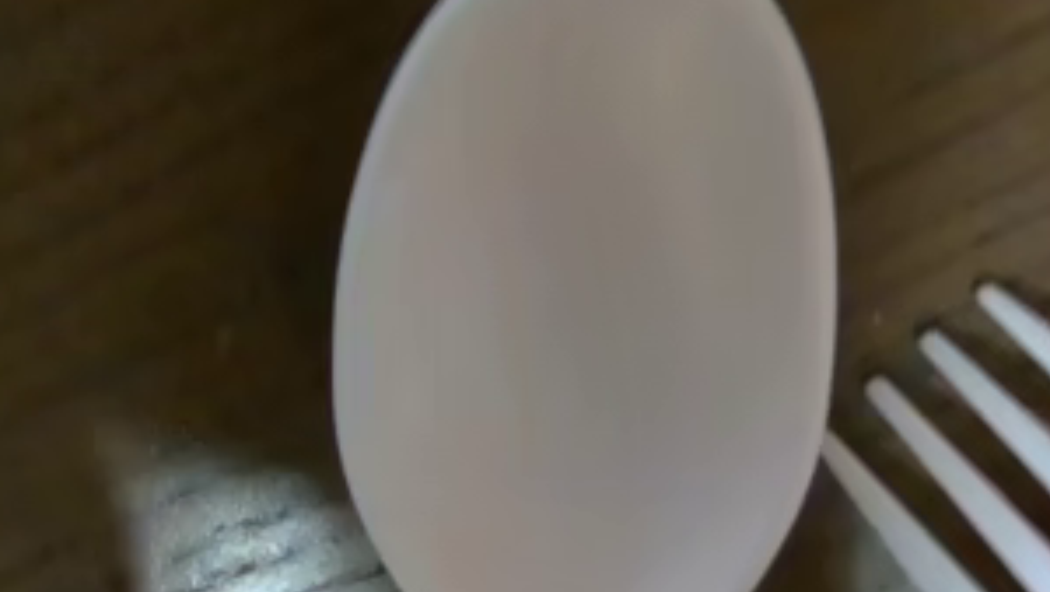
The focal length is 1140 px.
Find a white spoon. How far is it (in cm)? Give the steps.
Position in the image: (582, 334)
Edge pixels: (342, 444), (810, 470)
Size in the image = sqrt((810 - 342)**2 + (470 - 444)**2) = 469 px
Real size ~ 3.3 cm
Distance from the camera = focal length * real size / size in the image = 1140 * 3.3 / 469 = 8.0 cm
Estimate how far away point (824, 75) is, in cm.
7.5
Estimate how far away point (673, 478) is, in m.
0.08
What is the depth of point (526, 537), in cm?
8.0
